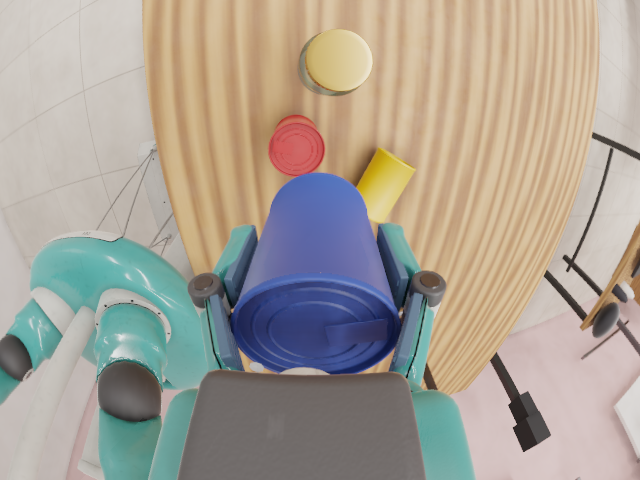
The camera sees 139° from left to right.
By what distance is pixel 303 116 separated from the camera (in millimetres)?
360

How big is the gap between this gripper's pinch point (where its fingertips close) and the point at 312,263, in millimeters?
50

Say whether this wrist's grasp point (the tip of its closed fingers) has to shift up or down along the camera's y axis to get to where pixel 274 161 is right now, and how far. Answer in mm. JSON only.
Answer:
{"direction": "up", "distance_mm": 101}

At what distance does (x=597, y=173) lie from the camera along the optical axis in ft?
4.51

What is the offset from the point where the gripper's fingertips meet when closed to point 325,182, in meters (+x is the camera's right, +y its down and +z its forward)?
(0.005, -0.040, 0.014)

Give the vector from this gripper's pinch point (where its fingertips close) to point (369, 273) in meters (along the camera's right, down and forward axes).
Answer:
(0.019, 0.005, -0.045)

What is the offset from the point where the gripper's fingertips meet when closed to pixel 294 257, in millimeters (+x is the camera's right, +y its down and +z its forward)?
(-7, -1, -46)

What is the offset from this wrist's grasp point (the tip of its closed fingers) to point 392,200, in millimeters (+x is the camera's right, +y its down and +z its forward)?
(111, -67, 248)

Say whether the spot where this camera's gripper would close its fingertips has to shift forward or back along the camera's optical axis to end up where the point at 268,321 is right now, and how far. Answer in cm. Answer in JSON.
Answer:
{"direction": "back", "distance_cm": 4.0}

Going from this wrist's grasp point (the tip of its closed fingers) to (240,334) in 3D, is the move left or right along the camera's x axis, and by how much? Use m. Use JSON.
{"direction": "left", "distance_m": 0.032}

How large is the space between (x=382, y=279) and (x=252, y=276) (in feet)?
0.16

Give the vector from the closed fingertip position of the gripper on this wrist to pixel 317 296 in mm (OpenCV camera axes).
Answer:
(1, 12, -48)

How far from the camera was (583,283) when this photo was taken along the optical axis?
2.25 meters

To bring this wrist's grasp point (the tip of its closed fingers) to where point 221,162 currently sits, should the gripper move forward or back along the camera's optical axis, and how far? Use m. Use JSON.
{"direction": "forward", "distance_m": 0.251}

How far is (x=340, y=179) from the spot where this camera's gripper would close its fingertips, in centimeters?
5.3

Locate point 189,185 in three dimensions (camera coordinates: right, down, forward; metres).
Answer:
(-0.220, -0.092, 0.400)

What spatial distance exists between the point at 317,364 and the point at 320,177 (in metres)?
0.10

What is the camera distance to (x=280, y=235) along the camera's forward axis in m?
0.11

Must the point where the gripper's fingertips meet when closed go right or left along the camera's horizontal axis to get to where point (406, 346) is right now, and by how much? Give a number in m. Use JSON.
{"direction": "right", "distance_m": 0.029}

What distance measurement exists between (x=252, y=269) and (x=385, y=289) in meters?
0.05
